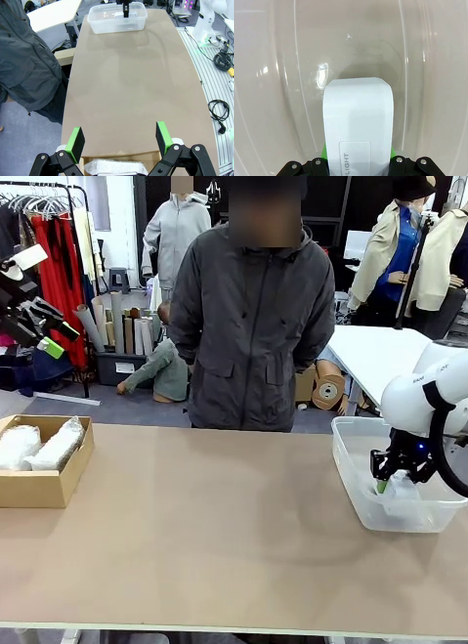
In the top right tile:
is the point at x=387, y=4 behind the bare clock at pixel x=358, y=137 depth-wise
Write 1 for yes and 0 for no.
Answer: 1
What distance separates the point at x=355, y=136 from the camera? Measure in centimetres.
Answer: 9.7 centimetres
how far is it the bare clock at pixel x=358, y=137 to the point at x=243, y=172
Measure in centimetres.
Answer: 28.9 centimetres
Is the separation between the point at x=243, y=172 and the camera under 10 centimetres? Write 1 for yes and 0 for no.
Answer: 0
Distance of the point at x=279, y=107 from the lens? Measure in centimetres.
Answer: 18.6 centimetres
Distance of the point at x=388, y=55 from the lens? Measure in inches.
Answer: 6.3 inches
